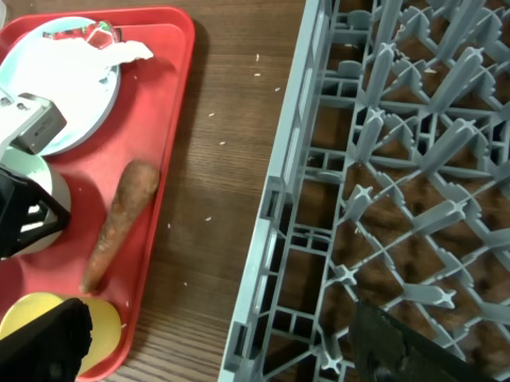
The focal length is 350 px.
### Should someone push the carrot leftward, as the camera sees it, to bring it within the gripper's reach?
no

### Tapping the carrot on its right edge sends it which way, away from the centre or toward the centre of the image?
away from the centre

